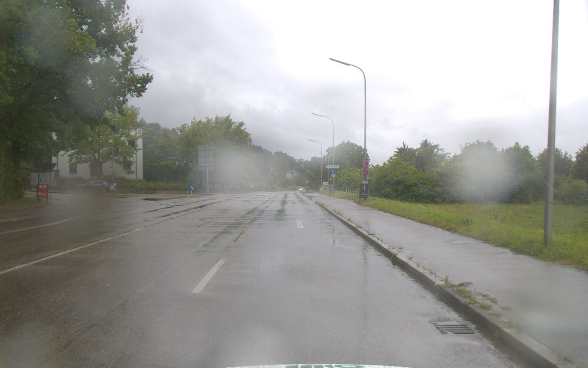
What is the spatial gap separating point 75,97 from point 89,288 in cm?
3036

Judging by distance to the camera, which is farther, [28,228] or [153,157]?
[153,157]

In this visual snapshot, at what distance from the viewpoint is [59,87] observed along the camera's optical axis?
28154 mm

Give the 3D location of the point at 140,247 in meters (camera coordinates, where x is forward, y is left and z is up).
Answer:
(11.47, 3.68, -1.48)

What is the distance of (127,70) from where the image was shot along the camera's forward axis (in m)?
29.2

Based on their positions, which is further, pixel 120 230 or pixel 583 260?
pixel 120 230

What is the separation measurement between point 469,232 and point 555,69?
15.2 ft

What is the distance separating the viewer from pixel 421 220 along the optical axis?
16.8m

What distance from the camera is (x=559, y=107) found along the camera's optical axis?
9435 mm

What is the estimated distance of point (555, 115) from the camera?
31.0ft

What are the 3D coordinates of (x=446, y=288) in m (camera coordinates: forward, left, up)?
(6.86, -2.05, -1.42)

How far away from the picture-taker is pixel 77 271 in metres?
8.53

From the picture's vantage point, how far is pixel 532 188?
262 ft

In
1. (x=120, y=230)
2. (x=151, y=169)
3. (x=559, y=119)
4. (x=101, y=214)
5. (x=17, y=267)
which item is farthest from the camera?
(x=151, y=169)

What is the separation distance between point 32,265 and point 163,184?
2668 inches

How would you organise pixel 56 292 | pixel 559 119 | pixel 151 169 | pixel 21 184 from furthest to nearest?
pixel 151 169, pixel 21 184, pixel 559 119, pixel 56 292

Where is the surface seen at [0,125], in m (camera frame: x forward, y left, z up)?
(27.50, 16.57, 2.96)

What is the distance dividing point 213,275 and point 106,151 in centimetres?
6701

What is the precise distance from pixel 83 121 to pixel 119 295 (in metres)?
29.3

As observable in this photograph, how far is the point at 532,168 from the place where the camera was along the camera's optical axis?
80.0 m

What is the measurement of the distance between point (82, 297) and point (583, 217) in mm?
56570

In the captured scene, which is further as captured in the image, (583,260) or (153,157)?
(153,157)

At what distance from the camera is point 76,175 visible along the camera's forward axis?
78.3 metres
